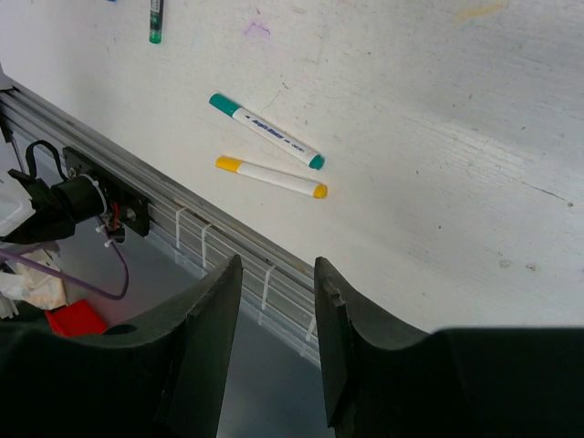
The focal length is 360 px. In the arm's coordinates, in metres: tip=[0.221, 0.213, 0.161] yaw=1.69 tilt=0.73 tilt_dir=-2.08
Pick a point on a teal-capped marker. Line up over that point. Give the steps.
Teal-capped marker: pixel (232, 109)
Spot straight below the gripper: (405, 169)
Error right in the picture ~ -0.157 m
Error up in the picture ~ 0.026 m
Picture right, in the arm's axes = (cos(yaw), sin(yaw)) = (cos(1.69), sin(1.69)) = (-0.119, 0.993)
Picture up, in the arm's axes = (-sin(yaw), cos(yaw)) = (-0.993, -0.119)
Move = error right * picture right + error up * picture up = -0.157 * (-0.119, 0.993) + 0.026 * (-0.993, -0.119) = (-0.007, -0.159) m
New position = tip + move = (0.221, 0.213) + (-0.007, -0.159) = (0.214, 0.054) m
Length of the move = sqrt((-0.007)**2 + (-0.159)**2) = 0.159 m
Lined up before the move (within 0.02 m)? 0.159 >= 0.02, so no
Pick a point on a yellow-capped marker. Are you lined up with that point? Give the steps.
Yellow-capped marker: pixel (295, 182)
Spot straight below the gripper: (405, 169)
Error right in the picture ~ -0.091 m
Error up in the picture ~ -0.029 m
Picture right, in the arm's axes = (cos(yaw), sin(yaw)) = (cos(1.69), sin(1.69)) = (-0.119, 0.993)
Picture up, in the arm's axes = (-sin(yaw), cos(yaw)) = (-0.993, -0.119)
Move = error right * picture right + error up * picture up = -0.091 * (-0.119, 0.993) + (-0.029) * (-0.993, -0.119) = (0.040, -0.087) m
New position = tip + move = (0.221, 0.213) + (0.040, -0.087) = (0.261, 0.126) m
Length of the move = sqrt(0.040**2 + (-0.087)**2) = 0.096 m
Lined up (within 0.02 m)? 0.096 >= 0.02, so no
